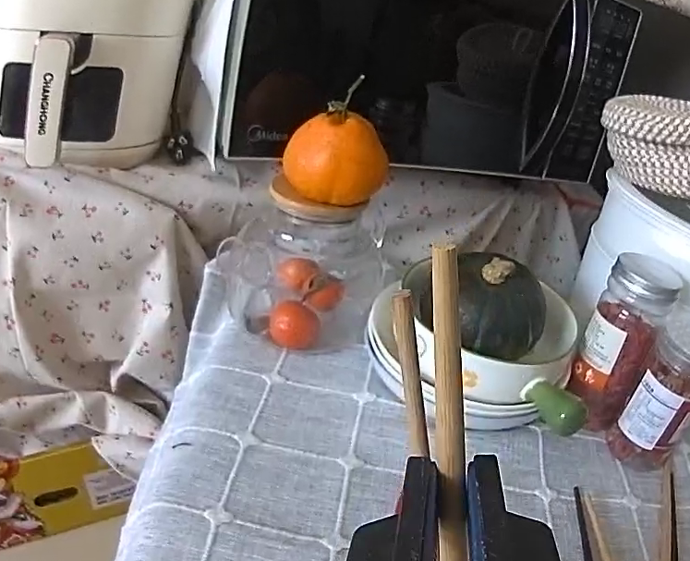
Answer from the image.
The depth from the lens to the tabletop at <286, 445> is 38.4 centimetres.
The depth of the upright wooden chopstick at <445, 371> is 13.9 centimetres.
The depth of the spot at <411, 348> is 16.4 centimetres.
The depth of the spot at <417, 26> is 52.0 centimetres.
